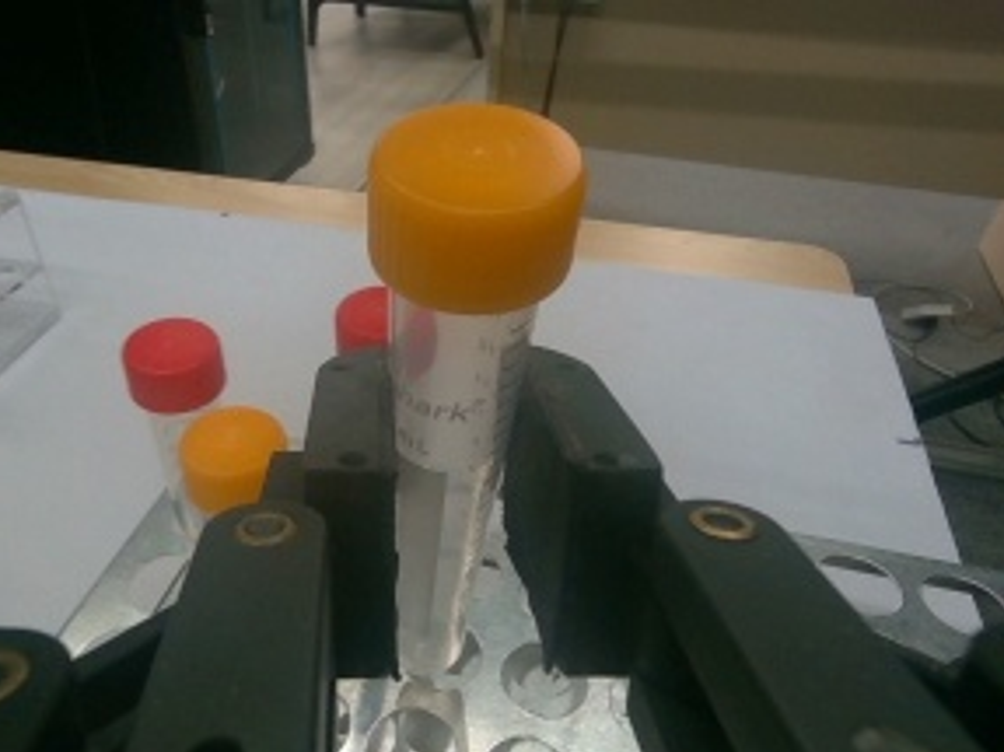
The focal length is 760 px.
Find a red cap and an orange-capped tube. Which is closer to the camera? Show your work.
Red cap: pixel (169, 348), depth ~ 16.1 cm
Orange-capped tube: pixel (474, 166), depth ~ 6.2 cm
Compare the depths: 6.2 < 16.1
Closer: orange-capped tube
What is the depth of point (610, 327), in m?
0.403
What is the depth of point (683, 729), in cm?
7.0
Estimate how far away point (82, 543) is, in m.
0.293
